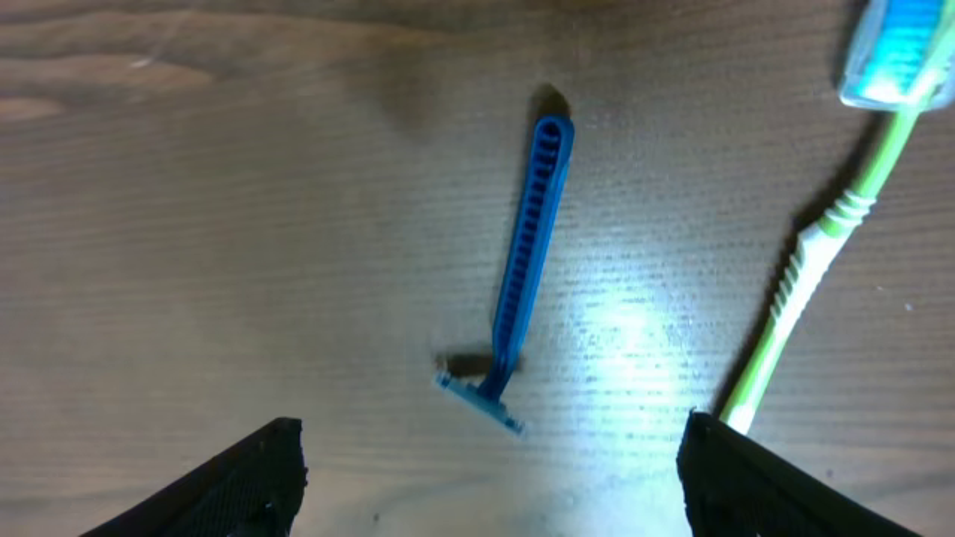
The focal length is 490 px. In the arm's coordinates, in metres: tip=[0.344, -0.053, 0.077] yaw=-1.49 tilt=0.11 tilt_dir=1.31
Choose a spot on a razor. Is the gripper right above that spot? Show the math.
Razor: pixel (525, 255)
Spot straight below the gripper: (504, 273)
Offset right in the picture ≈ 0.008 m
Offset up in the picture ≈ 0.008 m
Picture right, in the arm's axes = (cos(yaw), sin(yaw)) = (cos(-1.49), sin(-1.49)) = (0.081, -0.997)
Picture up, in the arm's axes = (-sin(yaw), cos(yaw)) = (0.997, 0.081)
Move = offset right · picture right + offset up · picture up = 0.008 · (0.081, -0.997) + 0.008 · (0.997, 0.081) = (0.009, -0.007) m
Target = tip + move = (0.344, -0.053) + (0.009, -0.007) = (0.353, -0.060) m
Length of the move = √(0.009² + (-0.007)²) = 0.011 m
Lined up (within 0.02 m)? 0.011 < 0.02, so yes
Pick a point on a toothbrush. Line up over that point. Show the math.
Toothbrush: pixel (808, 276)
Spot straight below the gripper: (504, 273)
Offset right in the picture ≈ 0.098 m
Offset up in the picture ≈ 0.006 m
Picture right, in the arm's axes = (cos(yaw), sin(yaw)) = (cos(-1.49), sin(-1.49)) = (0.081, -0.997)
Picture up, in the arm's axes = (-sin(yaw), cos(yaw)) = (0.997, 0.081)
Move = offset right · picture right + offset up · picture up = 0.098 · (0.081, -0.997) + 0.006 · (0.997, 0.081) = (0.014, -0.097) m
Target = tip + move = (0.344, -0.053) + (0.014, -0.097) = (0.358, -0.150) m
Length of the move = √(0.014² + (-0.097)²) = 0.098 m
Already lined up (within 0.02 m)? 0.098 ≥ 0.02, so no
